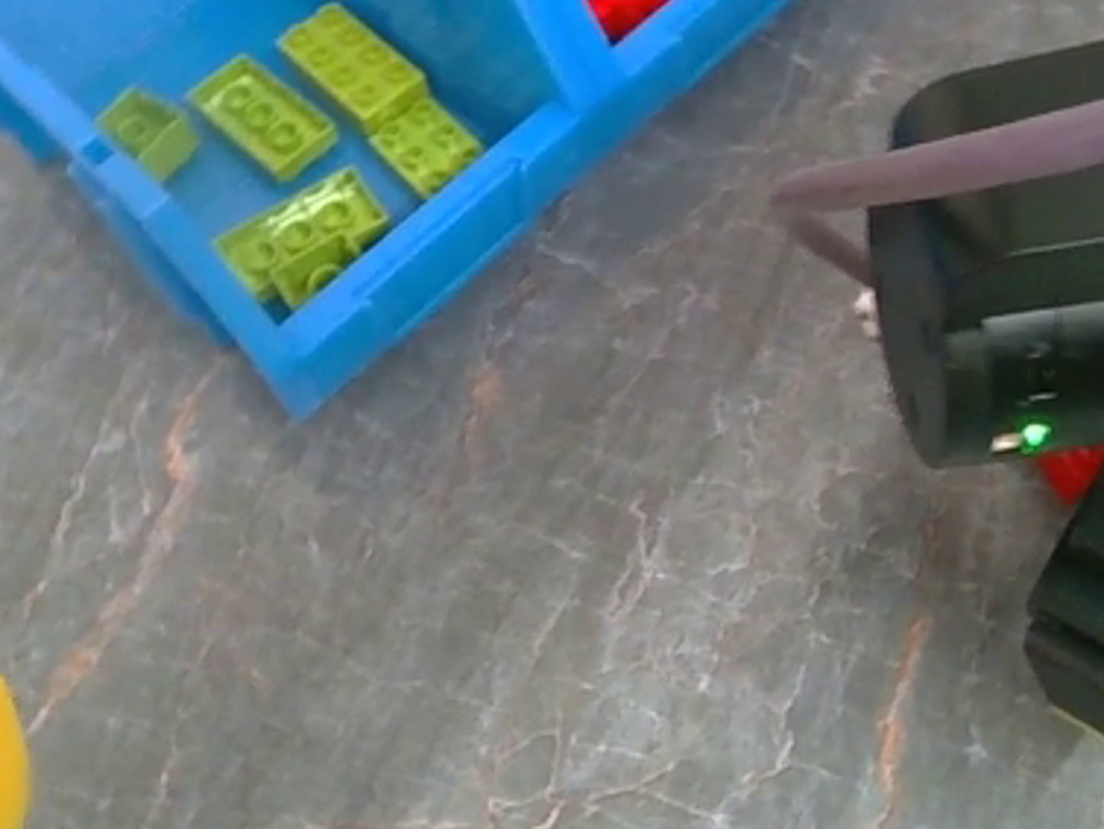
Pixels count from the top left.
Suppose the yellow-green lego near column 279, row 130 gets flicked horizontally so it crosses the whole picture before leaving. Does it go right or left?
right

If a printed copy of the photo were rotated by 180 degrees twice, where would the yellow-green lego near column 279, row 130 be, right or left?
left

